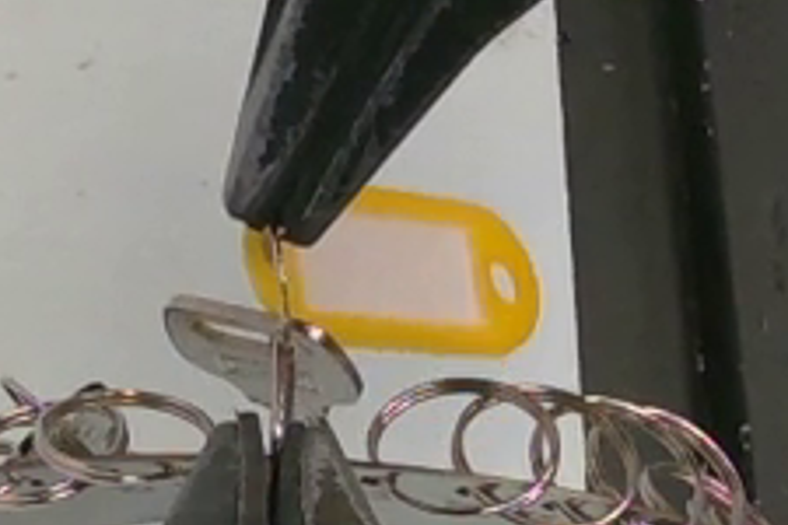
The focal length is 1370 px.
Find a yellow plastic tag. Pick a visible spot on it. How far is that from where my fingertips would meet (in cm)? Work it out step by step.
Where the fingertips would meet: pixel (271, 450), depth ≈ 14.9 cm
Yellow plastic tag: pixel (401, 278), depth ≈ 18.2 cm
Ahead = object depth - fingertip depth = 18.2 - 14.9 = 3.3 cm
Right of the fingertips ≈ 1.7 cm
Down from the fingertips ≈ -1.9 cm
Distance = √(ahead² + right² + down²) = √(3.3² + 1.7² + (-1.9)²) = 4.2 cm
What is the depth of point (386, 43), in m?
0.132
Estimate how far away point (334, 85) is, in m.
0.136
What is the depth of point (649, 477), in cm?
18.3
